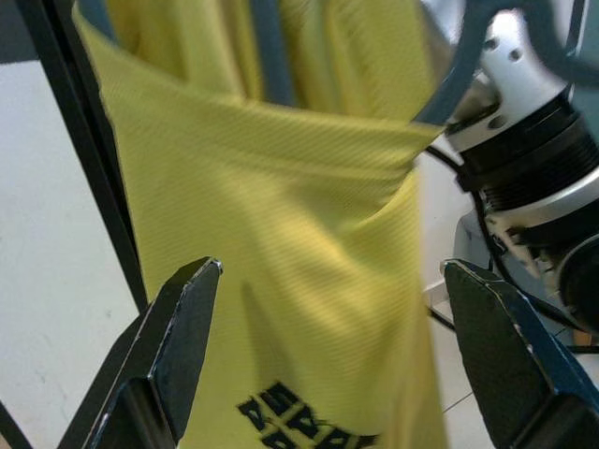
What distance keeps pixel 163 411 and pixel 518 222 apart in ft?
0.678

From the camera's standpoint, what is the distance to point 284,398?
16.5 cm

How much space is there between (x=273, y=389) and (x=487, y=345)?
108 millimetres

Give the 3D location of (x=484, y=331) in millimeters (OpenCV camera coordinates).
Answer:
(42, 25, 87)

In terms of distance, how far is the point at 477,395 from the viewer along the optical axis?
0.293 ft

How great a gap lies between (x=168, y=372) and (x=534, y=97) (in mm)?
192

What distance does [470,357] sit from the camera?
0.306ft

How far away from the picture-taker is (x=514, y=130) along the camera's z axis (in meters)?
0.189

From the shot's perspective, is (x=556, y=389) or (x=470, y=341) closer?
(x=556, y=389)

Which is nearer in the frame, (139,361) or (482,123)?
(139,361)

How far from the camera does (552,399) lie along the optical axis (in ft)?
0.214

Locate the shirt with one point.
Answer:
[309, 282]

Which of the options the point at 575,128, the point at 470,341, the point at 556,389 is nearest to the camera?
the point at 556,389

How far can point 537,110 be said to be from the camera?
18.3cm

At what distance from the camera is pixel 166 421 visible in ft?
0.235

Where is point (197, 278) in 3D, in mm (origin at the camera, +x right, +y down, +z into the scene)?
(-26, 13, 92)

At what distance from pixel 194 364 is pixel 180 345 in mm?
10

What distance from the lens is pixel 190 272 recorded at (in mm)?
93
